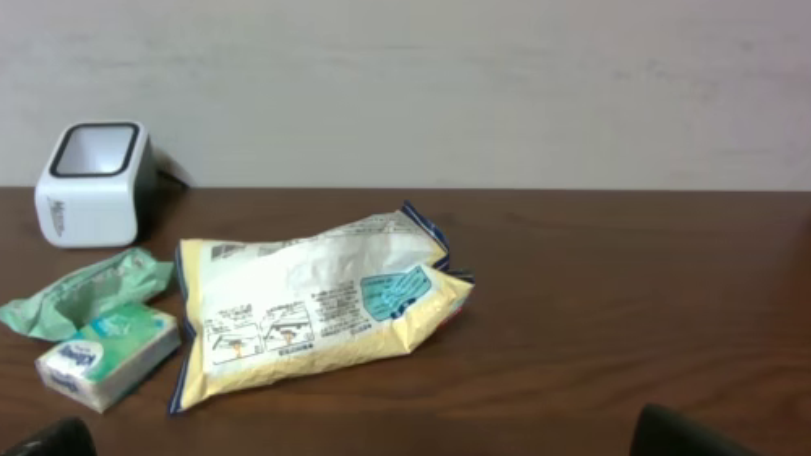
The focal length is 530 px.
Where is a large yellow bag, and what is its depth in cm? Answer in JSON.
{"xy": [323, 302], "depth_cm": 33.2}
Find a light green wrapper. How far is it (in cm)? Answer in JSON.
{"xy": [119, 281], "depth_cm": 39.2}
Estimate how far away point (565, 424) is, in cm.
30.6
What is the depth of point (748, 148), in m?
0.569
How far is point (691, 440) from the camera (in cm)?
7.9
